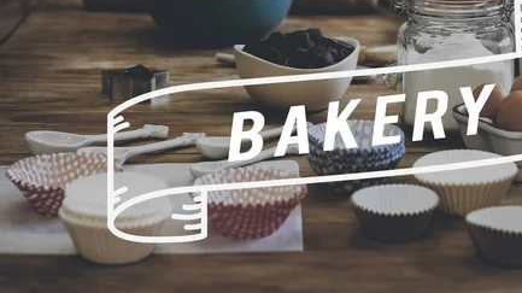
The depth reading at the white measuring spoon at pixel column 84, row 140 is 1.50 m.
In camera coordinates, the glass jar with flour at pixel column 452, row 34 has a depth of 1.54 m.
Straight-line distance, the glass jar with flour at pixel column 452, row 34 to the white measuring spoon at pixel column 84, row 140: 0.37 m.
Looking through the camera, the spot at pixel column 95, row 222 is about 1.25 m away.
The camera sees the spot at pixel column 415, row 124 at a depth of 1.55 m.
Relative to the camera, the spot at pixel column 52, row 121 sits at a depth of 1.60 m.
